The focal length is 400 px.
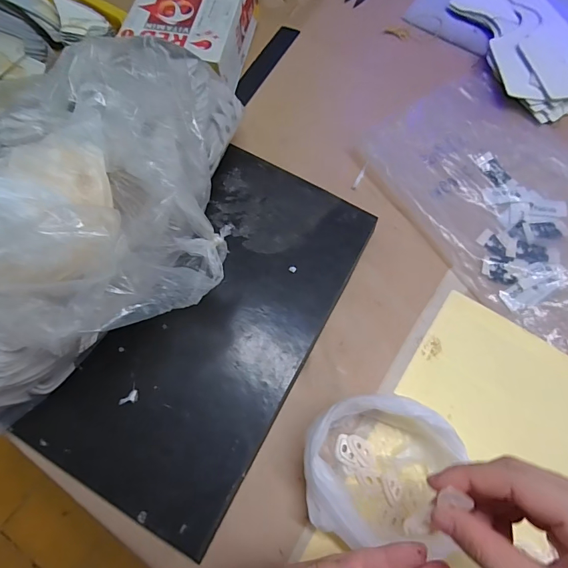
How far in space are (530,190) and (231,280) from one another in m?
0.32

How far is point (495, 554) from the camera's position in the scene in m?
0.19

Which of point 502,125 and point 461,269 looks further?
point 502,125

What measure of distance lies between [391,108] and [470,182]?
4.83 inches

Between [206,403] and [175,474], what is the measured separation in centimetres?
5.1

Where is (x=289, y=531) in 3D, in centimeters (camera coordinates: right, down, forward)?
(0.4, 17.9, 28.7)

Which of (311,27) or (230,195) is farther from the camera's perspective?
(311,27)

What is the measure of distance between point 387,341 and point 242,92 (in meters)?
0.31

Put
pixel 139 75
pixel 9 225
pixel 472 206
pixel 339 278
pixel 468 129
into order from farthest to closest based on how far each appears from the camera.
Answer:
pixel 468 129, pixel 472 206, pixel 339 278, pixel 139 75, pixel 9 225

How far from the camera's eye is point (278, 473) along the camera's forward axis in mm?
300

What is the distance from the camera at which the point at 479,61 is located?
0.47 metres

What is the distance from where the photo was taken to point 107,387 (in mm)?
297

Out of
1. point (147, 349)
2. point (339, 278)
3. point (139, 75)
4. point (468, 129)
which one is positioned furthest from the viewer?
point (468, 129)

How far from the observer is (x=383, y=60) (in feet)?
1.55

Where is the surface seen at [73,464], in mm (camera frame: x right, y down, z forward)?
(-147, 126, 277)

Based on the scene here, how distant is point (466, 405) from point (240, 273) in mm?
217

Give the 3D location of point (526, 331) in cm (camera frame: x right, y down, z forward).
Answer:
(21.0, 4.1, 34.4)

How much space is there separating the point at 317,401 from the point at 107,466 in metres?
0.16

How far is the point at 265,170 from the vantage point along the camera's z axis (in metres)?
0.38

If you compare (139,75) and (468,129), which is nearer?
(139,75)

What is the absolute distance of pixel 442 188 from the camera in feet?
1.33

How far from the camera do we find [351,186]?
1.333 ft

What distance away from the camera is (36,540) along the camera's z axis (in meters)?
0.85
